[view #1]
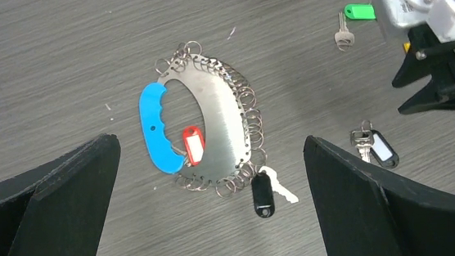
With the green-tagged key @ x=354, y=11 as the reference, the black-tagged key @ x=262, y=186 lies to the left in the picture.
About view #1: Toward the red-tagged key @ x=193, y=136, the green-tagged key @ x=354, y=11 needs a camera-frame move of 21.1 cm left, 16.1 cm down and 5.3 cm back.
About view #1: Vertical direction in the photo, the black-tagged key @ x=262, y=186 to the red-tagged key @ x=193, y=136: up.
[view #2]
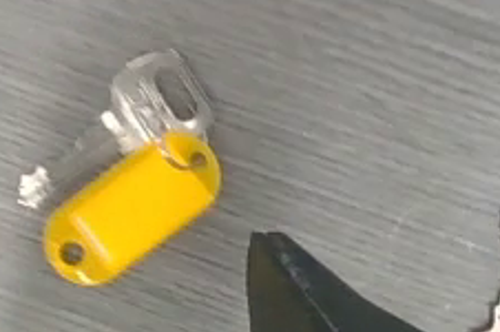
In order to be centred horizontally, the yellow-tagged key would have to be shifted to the right.
